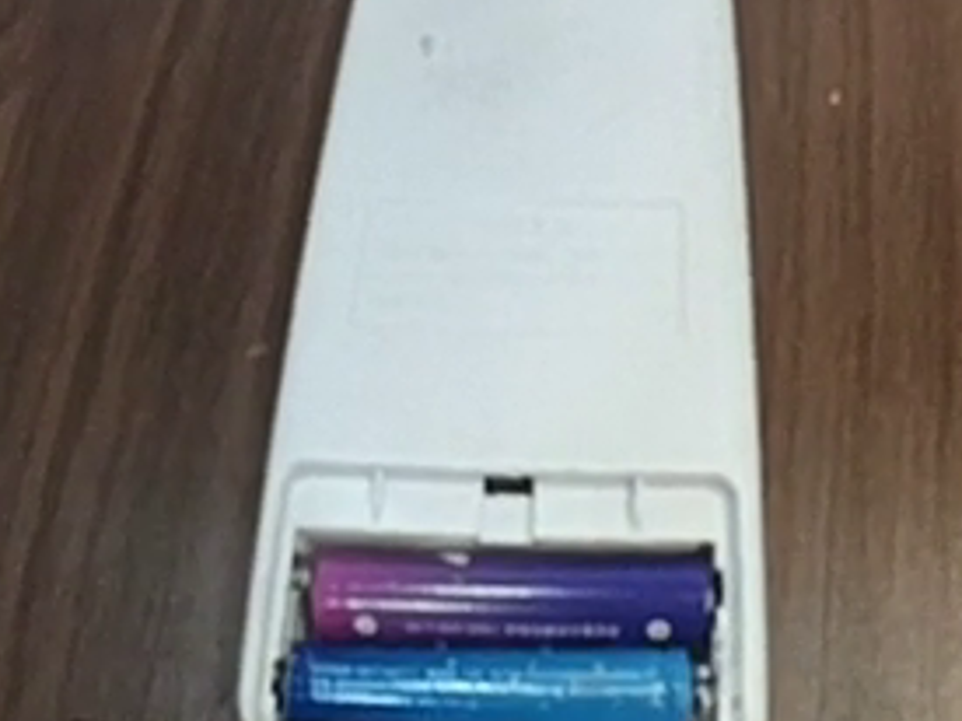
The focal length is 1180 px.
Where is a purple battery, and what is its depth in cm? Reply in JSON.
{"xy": [369, 593], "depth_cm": 11.8}
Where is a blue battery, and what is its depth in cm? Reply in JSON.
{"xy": [578, 698], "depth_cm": 11.1}
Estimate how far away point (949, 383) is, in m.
0.146
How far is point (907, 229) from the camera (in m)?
0.159
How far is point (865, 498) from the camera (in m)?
0.137
